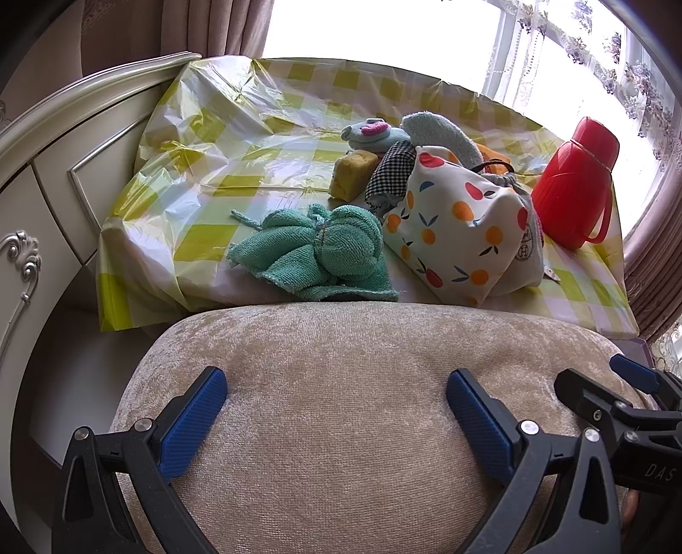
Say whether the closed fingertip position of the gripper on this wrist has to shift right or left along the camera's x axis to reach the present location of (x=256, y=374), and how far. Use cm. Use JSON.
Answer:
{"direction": "left", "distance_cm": 3.8}

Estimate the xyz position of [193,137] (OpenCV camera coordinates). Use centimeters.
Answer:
(-21.1, -23.1, 29.7)

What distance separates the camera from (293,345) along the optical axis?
0.430 feet

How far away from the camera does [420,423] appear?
0.319 ft

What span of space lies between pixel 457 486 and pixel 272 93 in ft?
2.198

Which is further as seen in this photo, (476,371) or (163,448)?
(476,371)

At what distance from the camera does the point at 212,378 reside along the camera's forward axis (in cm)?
10.2

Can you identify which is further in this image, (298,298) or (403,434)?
(298,298)

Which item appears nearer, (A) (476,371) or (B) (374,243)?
(A) (476,371)

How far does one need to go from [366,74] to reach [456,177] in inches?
21.48

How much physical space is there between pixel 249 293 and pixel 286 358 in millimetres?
96

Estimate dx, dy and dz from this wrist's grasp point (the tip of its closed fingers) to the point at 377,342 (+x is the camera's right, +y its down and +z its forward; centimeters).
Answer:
(2.1, -1.0, 0.1)

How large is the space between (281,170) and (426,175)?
0.230 metres

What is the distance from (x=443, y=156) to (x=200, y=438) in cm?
24.9

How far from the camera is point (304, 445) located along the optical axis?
0.297ft

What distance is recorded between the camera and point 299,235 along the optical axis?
0.584ft

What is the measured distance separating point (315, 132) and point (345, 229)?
402 millimetres

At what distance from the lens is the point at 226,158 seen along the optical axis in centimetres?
34.9

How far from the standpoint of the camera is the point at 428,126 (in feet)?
0.688

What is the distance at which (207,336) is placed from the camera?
0.137m

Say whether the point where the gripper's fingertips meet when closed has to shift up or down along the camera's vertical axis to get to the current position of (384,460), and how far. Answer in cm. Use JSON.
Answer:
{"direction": "down", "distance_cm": 2.8}

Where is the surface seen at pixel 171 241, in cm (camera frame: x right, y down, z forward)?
(-16.4, -5.2, 22.3)

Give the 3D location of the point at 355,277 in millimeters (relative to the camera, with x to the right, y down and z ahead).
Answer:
(13, -11, 181)

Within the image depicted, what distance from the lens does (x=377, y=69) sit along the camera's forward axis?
0.471m

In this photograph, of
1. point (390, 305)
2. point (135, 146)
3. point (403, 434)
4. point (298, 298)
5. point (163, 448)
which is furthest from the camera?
point (135, 146)

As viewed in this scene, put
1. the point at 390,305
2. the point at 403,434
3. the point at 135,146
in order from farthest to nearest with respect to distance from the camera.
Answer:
the point at 135,146
the point at 390,305
the point at 403,434

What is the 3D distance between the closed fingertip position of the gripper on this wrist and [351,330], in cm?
1.9
